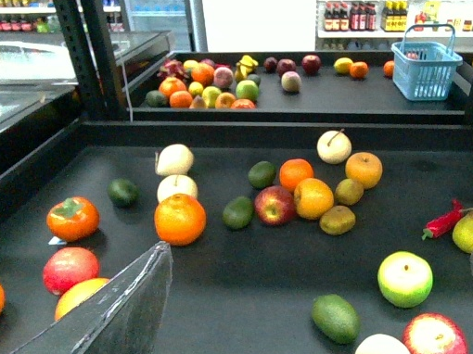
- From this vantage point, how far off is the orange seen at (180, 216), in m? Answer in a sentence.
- The camera is separated from the orange seen at (180, 216) by 0.665 m.
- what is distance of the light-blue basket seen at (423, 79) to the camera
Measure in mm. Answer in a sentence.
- The estimated depth of the light-blue basket seen at (423, 79) from the camera is 1358 mm.
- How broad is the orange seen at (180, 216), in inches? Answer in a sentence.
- The breadth of the orange seen at (180, 216) is about 3.7 in.
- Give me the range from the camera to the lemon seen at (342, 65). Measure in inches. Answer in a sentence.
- The z-distance from the camera to the lemon seen at (342, 65) is 65.3 in.
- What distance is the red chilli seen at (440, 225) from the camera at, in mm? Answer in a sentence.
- Along the camera's viewing axis, the red chilli seen at (440, 225) is 716 mm out.
